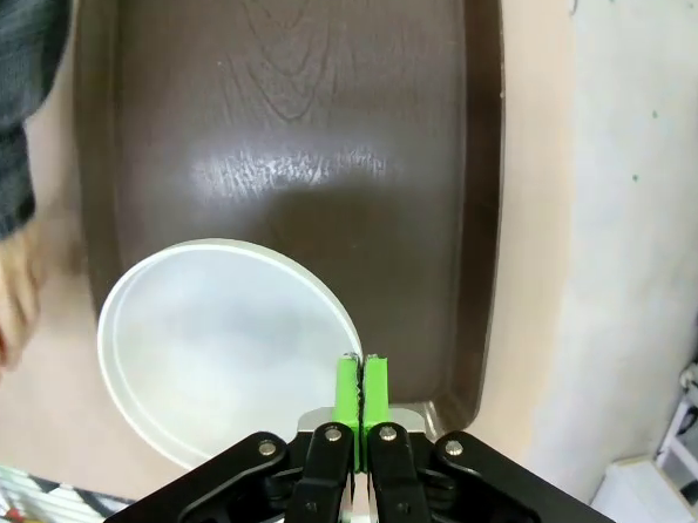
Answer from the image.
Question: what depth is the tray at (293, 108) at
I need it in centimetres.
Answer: Roughly 26.5 centimetres from the viewpoint.

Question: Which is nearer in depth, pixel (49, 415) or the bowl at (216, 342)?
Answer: Closer: the bowl at (216, 342)

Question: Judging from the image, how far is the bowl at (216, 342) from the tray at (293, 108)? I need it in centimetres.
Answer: I'd say 15.9 centimetres.

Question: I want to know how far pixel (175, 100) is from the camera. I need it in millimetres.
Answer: 261 millimetres from the camera.

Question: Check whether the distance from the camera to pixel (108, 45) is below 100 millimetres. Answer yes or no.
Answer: No.

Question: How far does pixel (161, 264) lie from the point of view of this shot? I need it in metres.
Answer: Somewhere near 0.165 metres.

